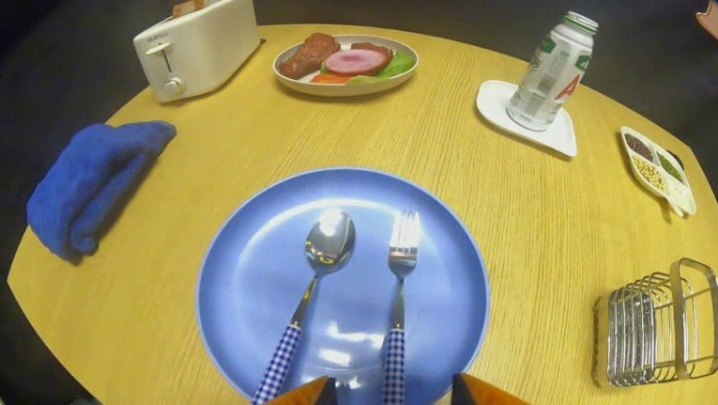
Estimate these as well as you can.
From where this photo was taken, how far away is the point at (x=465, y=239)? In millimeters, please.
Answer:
~215 mm
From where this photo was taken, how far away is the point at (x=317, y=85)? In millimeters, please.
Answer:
~342 mm
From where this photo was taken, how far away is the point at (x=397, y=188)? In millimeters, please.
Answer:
~251 mm
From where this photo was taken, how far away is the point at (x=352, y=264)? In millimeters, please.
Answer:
~225 mm
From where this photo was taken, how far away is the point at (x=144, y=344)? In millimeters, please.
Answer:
~191 mm
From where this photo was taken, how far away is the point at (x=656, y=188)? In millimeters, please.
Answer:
~275 mm
